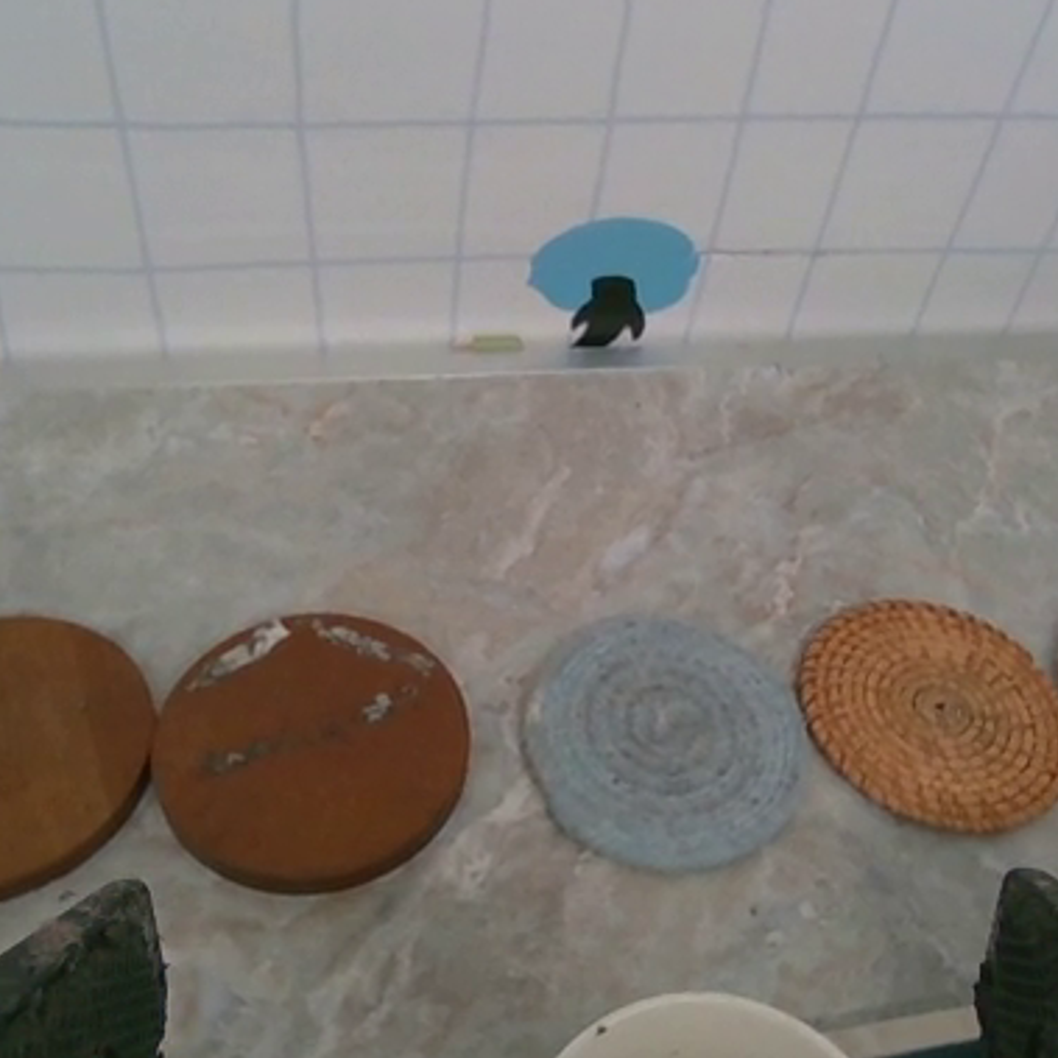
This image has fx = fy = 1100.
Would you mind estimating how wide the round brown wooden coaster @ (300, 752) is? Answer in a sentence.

Edge to edge, the round brown wooden coaster @ (300, 752) spans 10.6 centimeters.

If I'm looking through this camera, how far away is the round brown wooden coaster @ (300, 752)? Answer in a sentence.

From where the picture was taken, the round brown wooden coaster @ (300, 752) is about 37.7 centimeters away.

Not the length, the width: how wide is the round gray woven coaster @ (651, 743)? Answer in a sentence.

Width-wise, the round gray woven coaster @ (651, 743) comes in at 10.3 centimeters.

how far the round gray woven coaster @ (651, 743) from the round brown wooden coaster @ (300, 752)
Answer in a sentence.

In the real scene, the round gray woven coaster @ (651, 743) and the round brown wooden coaster @ (300, 752) are separated by 12.5 centimeters, point to point.

